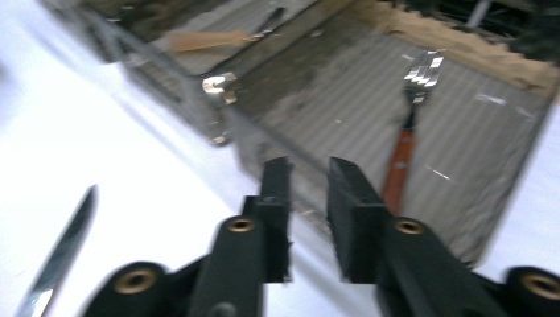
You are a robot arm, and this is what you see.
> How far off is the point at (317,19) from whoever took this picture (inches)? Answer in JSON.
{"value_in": 9.4}
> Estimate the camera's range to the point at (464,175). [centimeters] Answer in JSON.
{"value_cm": 22.4}
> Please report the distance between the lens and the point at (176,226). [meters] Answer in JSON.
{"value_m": 0.207}
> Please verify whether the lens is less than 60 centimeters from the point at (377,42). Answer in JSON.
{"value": true}
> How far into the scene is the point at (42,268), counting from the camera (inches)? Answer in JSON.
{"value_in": 7.5}
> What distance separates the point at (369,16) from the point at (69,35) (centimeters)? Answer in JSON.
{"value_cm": 35.3}
